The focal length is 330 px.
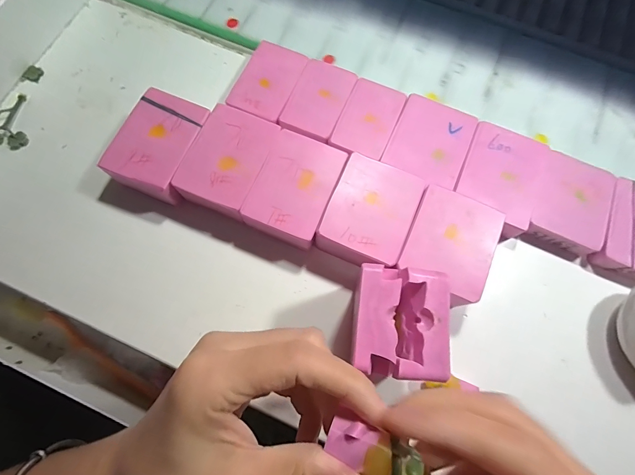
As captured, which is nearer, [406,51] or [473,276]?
[473,276]

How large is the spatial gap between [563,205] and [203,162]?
26.7 cm

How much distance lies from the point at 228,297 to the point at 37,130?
0.213m

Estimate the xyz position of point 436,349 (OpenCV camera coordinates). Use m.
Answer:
(0.060, 0.056, 0.165)

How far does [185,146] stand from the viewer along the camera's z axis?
0.233 m

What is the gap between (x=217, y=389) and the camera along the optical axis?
120mm

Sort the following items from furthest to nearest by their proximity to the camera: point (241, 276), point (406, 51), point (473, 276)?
point (406, 51)
point (241, 276)
point (473, 276)

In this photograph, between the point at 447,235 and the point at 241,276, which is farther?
the point at 241,276

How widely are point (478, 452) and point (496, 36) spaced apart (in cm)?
34.1

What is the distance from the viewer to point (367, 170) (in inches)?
9.04

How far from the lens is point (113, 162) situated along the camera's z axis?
227 millimetres

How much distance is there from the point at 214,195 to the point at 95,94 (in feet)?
0.526

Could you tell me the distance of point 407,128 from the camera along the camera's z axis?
25.8cm

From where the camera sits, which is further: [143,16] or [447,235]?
[143,16]

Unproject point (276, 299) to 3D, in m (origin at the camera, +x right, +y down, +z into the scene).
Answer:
(-0.029, 0.044, 0.235)

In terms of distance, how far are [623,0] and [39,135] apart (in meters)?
0.564

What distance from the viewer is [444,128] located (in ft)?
0.849

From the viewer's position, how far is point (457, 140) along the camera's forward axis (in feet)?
0.841

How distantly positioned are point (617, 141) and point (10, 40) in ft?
1.649

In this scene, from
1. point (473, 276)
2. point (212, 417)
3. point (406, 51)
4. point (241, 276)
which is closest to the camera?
point (212, 417)

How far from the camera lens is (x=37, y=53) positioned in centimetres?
28.4

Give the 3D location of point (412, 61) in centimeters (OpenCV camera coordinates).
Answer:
(8.4, -15.7, 29.3)

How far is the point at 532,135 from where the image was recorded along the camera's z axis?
27.5 cm
